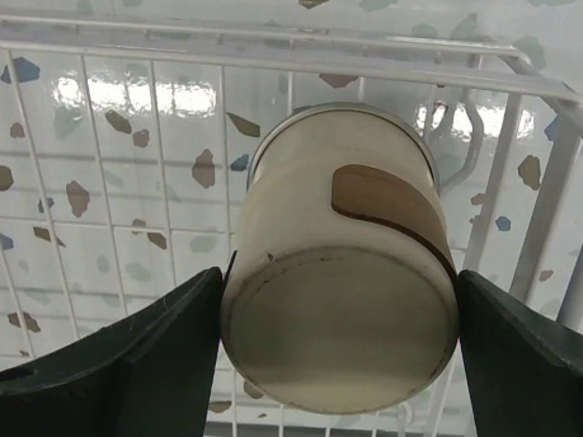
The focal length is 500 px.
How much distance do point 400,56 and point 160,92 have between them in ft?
0.370

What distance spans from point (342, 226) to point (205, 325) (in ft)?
0.144

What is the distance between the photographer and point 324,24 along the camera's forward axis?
21.9 centimetres

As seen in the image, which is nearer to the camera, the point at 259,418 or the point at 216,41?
the point at 216,41

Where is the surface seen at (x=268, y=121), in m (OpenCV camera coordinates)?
(-0.010, -0.047, 0.243)

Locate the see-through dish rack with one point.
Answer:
(546, 206)

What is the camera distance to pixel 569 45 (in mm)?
209

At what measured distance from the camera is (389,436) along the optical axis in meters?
0.341

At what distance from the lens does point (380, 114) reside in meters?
0.182

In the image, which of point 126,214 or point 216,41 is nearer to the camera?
point 216,41

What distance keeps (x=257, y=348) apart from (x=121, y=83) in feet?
0.533

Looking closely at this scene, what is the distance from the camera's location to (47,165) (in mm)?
268

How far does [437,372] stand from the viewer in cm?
13.3

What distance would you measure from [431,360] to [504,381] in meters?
0.034

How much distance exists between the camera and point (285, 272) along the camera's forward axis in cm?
12.1

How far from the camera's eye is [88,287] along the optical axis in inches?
11.96

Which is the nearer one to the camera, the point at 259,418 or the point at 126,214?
the point at 126,214

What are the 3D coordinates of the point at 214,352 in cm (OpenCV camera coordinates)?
(-2.1, 3.7, 13.9)
